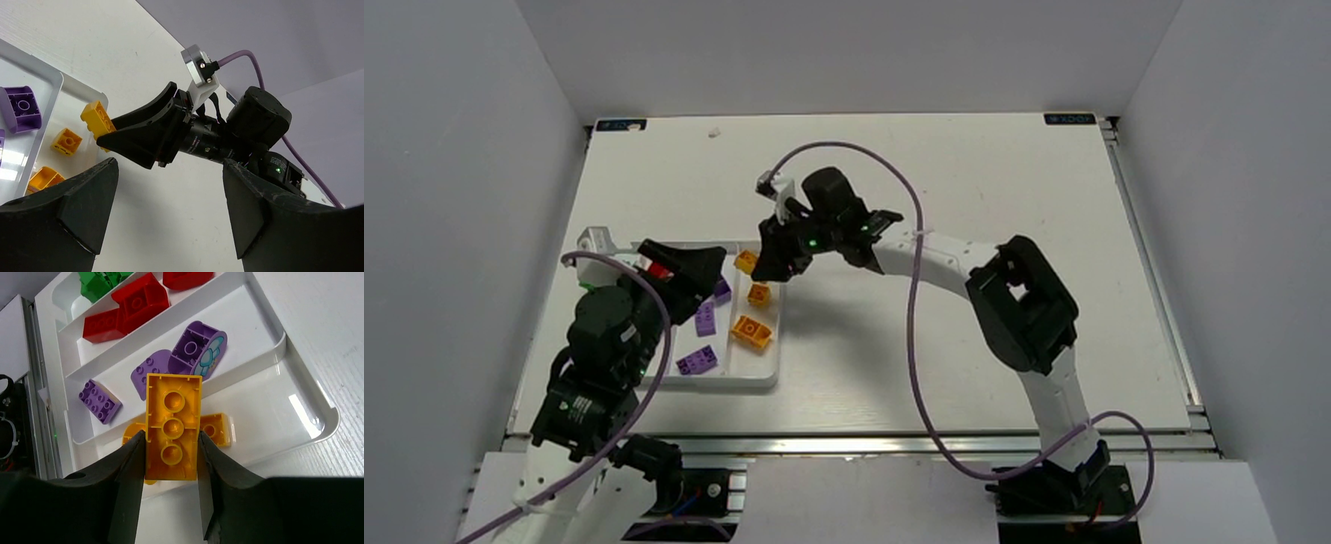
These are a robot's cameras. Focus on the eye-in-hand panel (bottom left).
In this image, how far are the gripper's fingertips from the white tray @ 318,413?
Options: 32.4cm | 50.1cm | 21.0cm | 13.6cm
13.6cm
